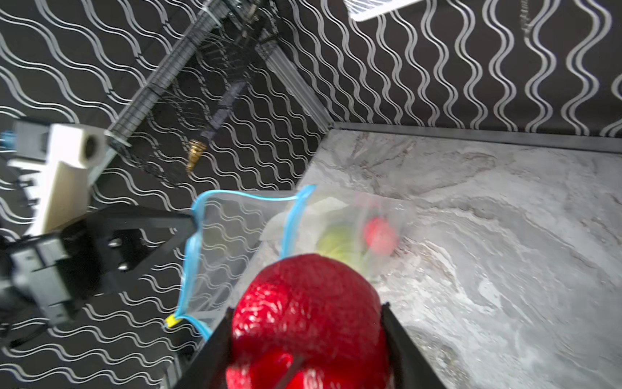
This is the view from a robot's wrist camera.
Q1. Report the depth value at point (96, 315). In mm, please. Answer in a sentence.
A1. The camera is separated from point (96, 315) by 510 millimetres.

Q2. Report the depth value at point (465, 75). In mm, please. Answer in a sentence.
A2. The camera is separated from point (465, 75) by 396 millimetres.

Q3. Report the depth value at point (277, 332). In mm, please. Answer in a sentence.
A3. The camera is separated from point (277, 332) by 71 millimetres.

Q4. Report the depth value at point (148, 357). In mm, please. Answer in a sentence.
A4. The camera is separated from point (148, 357) by 601 millimetres.

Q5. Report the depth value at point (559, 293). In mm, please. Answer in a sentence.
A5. The camera is separated from point (559, 293) by 293 millimetres.

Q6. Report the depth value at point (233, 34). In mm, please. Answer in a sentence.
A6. The camera is separated from point (233, 34) by 553 millimetres.

